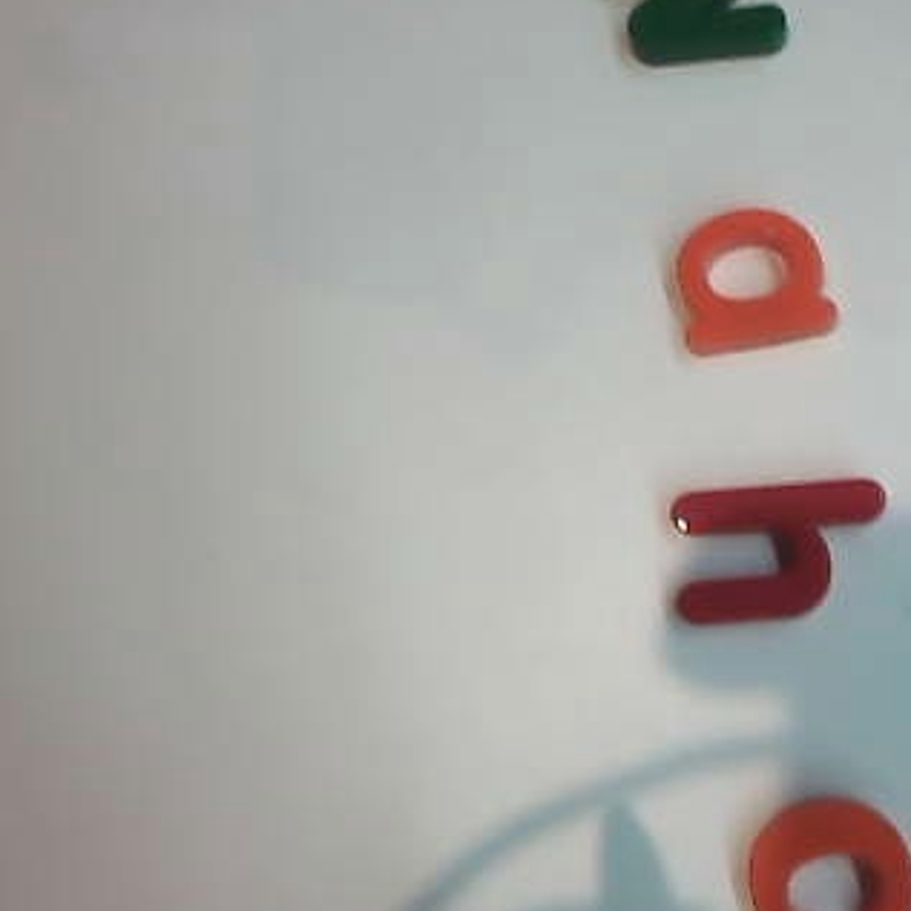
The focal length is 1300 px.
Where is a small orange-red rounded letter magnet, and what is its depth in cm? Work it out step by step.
Position in the image: (797, 311)
Edge pixels: (681, 289), (823, 267)
Size in pixels = sqrt((823 - 681)^2 + (289 - 267)^2) = 144 px
Real size ≈ 2.2 cm
Depth = focal length * real size / size in pixels = 1300 * 2.2 / 144 = 19.9 cm
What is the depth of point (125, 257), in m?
0.22
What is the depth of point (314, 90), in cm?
21.7
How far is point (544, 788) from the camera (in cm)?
19.9
